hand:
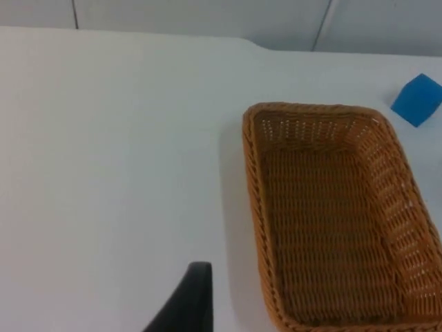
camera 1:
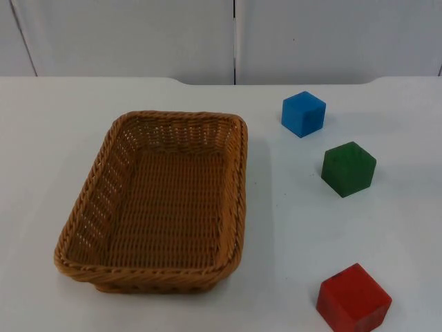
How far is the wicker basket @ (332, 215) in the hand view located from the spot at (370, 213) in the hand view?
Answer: about 4.9 cm
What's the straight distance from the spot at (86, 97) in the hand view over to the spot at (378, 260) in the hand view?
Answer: about 43.0 cm
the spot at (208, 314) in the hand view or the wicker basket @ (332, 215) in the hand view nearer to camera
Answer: the spot at (208, 314) in the hand view
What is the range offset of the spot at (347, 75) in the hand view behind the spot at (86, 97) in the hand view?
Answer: about 10.7 cm
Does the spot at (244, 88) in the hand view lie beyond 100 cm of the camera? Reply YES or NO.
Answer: NO
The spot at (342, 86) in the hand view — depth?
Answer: about 67.5 cm
